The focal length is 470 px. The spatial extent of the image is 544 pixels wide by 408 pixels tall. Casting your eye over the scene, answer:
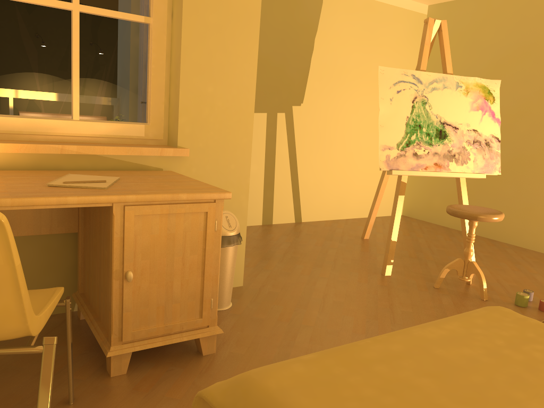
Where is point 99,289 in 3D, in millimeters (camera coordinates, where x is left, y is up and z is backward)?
(735, -366, -2009)

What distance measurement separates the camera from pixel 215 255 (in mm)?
1973

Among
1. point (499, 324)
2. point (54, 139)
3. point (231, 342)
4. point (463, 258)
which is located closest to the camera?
point (499, 324)

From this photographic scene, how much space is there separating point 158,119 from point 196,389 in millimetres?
1431

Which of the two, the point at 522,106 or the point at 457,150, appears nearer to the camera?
the point at 457,150

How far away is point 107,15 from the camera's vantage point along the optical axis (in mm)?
2329

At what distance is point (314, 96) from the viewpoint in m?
4.66

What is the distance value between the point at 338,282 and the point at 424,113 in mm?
1356

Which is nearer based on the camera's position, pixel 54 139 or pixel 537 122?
pixel 54 139

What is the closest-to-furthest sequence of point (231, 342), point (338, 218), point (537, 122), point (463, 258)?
point (231, 342)
point (463, 258)
point (537, 122)
point (338, 218)

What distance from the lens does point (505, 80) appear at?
4.56m

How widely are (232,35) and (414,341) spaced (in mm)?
1883

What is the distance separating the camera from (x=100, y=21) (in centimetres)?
233

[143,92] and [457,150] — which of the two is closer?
[143,92]

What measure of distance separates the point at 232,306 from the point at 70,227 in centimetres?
94

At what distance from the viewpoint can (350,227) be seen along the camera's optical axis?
4807 millimetres

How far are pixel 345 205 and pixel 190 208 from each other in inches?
137

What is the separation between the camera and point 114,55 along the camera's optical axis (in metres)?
2.40

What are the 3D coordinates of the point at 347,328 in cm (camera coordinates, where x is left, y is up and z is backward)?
(-39, -64, -242)

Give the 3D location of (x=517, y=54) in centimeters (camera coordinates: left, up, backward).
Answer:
(-232, 141, -445)

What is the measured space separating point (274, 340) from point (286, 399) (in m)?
1.21

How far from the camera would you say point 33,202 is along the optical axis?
60.5 inches

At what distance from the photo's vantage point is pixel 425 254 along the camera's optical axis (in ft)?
13.0
